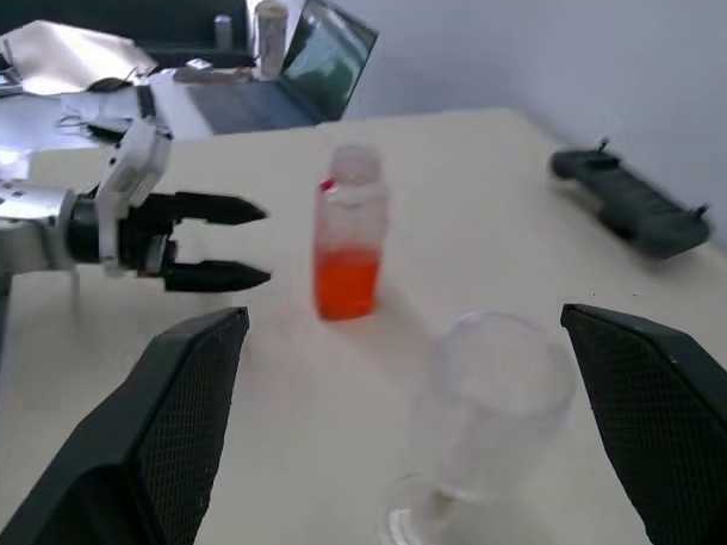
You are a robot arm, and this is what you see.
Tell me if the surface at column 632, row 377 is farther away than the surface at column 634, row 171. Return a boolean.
false

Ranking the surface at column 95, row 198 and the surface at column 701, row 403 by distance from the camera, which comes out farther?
Of the surface at column 95, row 198 and the surface at column 701, row 403, the more distant from the viewpoint is the surface at column 95, row 198.

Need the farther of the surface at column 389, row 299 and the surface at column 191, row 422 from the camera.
As for the surface at column 389, row 299 and the surface at column 191, row 422, the farther away is the surface at column 389, row 299.

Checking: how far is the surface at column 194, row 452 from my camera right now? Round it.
The z-distance from the camera to the surface at column 194, row 452 is 7 centimeters.

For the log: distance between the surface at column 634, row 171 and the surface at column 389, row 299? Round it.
The distance from the surface at column 634, row 171 to the surface at column 389, row 299 is 47 centimeters.

